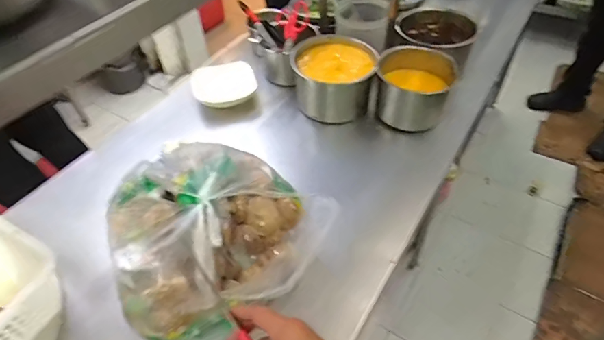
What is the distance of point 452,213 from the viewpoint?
1685mm

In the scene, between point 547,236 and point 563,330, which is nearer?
point 563,330

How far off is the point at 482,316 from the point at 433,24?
43.94 inches

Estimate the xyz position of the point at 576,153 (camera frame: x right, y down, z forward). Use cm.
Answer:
(134.6, -8.2, 195.0)

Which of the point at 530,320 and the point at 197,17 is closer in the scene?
the point at 530,320

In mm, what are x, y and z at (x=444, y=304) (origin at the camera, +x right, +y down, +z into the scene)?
(559, 525, 1561)

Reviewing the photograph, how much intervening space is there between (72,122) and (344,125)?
190.4cm

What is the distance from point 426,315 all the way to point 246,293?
1.189 m

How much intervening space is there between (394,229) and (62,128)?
4.316 feet

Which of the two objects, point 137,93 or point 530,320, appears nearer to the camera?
point 530,320

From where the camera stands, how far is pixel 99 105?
2.456 m

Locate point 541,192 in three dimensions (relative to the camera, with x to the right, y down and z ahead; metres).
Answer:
(1.102, 0.102, 1.834)

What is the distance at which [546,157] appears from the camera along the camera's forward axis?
196.0cm

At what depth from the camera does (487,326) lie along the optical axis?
151.8 centimetres

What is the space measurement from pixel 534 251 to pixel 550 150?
612mm

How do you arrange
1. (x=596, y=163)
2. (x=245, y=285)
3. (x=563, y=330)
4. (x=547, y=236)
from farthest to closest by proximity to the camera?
(x=596, y=163) → (x=547, y=236) → (x=563, y=330) → (x=245, y=285)

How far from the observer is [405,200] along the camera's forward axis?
3.310 ft

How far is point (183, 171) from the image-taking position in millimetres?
599

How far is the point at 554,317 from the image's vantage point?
1.450 m

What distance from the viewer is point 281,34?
104.5 centimetres

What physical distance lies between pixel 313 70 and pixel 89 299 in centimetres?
64.8

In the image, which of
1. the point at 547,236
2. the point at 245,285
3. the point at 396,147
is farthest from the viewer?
the point at 547,236

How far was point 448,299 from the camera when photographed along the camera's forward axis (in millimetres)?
1557
